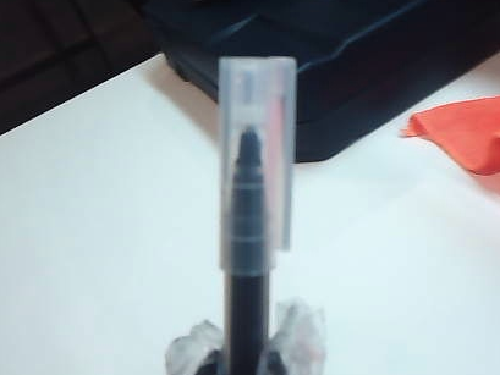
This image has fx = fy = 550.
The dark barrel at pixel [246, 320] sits 0.8 cm from the gripper's fingertips.
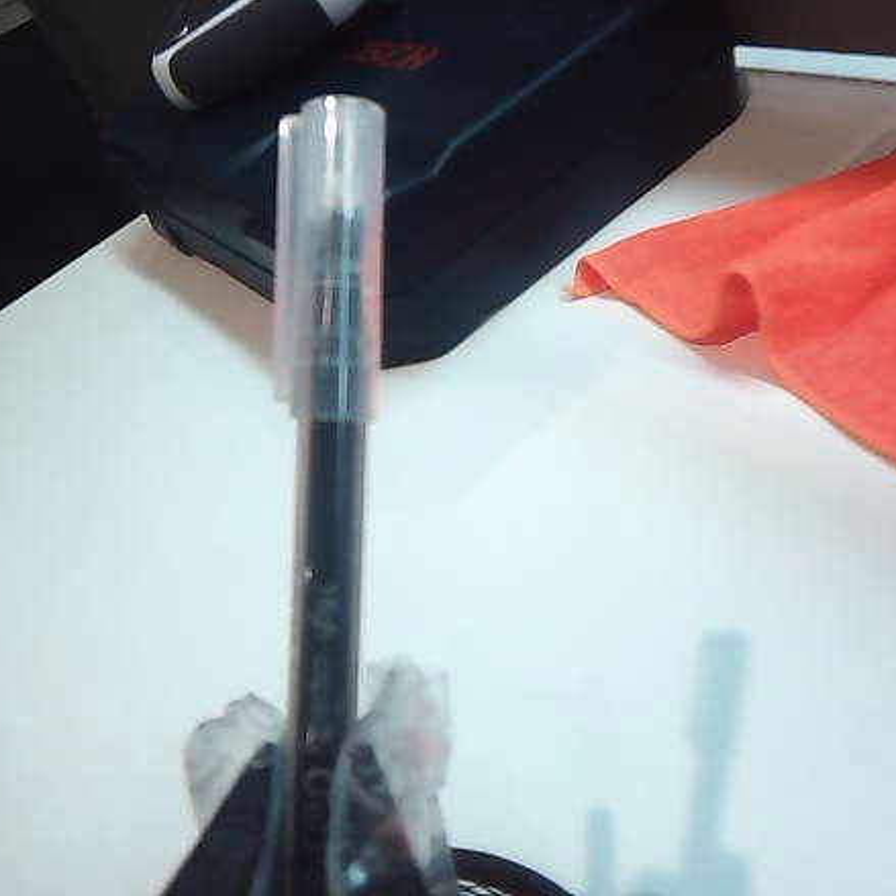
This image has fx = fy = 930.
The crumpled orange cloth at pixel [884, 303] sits 33.5 cm from the gripper's fingertips.
